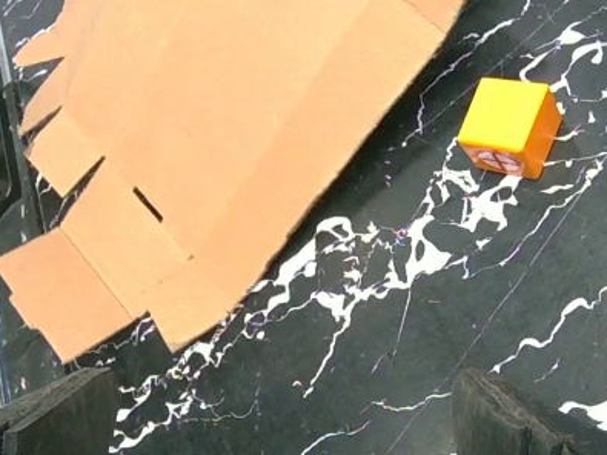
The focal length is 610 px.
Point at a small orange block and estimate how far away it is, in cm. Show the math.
Position in the image: (514, 116)
Edges: (494, 169), (527, 81)
Size in the image = sqrt((527 - 494)**2 + (169 - 81)**2) = 94 px
Real size ~ 3.6 cm
Depth = focal length * real size / size in the image = 610 * 3.6 / 94 = 23.4 cm
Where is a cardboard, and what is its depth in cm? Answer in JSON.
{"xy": [229, 68], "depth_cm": 32.2}
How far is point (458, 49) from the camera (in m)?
0.288
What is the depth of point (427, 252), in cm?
27.5
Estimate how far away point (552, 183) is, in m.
0.251
